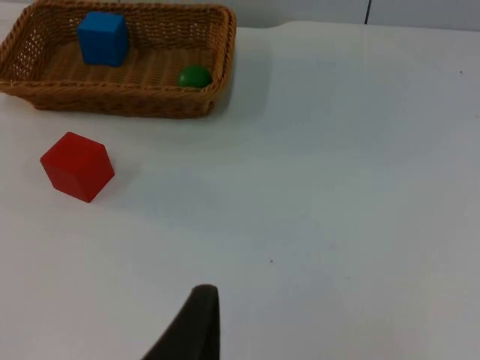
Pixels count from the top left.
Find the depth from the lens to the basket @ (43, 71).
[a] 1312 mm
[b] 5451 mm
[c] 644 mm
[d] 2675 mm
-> c
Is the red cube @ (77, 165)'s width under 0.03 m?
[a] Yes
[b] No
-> b
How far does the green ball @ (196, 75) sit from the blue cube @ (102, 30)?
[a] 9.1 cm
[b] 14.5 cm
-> b
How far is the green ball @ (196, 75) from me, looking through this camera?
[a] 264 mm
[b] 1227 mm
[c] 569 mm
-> c
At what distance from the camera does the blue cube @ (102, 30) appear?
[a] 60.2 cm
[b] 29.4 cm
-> a
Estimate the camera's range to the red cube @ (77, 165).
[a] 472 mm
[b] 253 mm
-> a
